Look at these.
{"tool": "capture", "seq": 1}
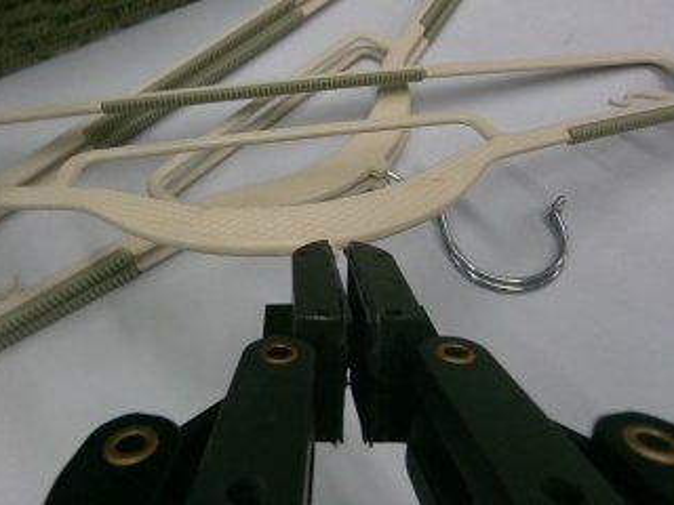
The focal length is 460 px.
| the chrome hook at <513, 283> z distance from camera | 17.4 cm |
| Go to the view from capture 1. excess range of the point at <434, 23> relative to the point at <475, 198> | 6.7 cm |
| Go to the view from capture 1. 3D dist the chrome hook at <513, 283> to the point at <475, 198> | 4.2 cm |
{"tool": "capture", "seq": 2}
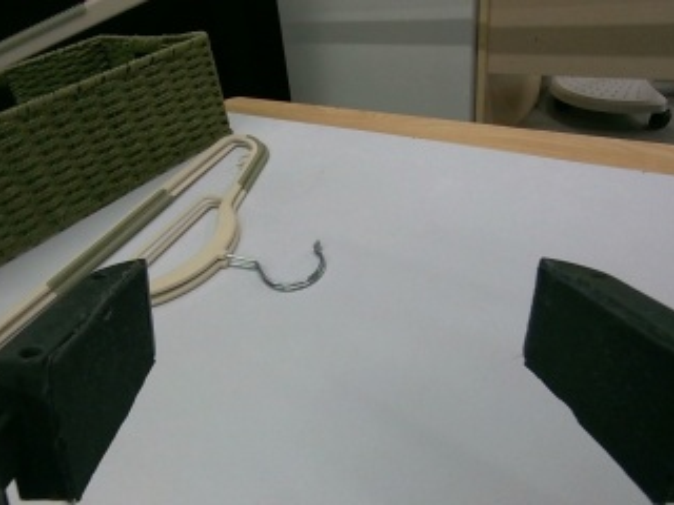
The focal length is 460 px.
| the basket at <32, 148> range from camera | 38.7 cm |
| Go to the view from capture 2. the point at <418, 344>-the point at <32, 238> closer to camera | The point at <418, 344> |
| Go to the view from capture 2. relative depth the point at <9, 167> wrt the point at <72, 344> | 31.2 cm |
